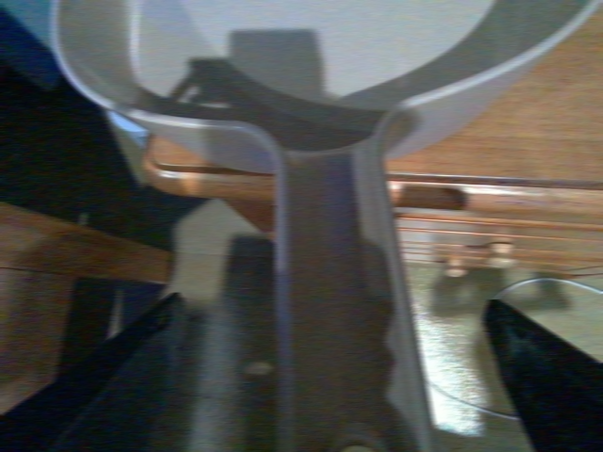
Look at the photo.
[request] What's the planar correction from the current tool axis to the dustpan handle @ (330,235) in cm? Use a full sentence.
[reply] To aim the arm at the dustpan handle @ (330,235), jog it 0.1cm to the left and 1.9cm up.
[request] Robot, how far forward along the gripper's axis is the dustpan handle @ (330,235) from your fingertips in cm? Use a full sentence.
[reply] Along the tool axis, the dustpan handle @ (330,235) sits beyond the tool tip by 0.8cm.
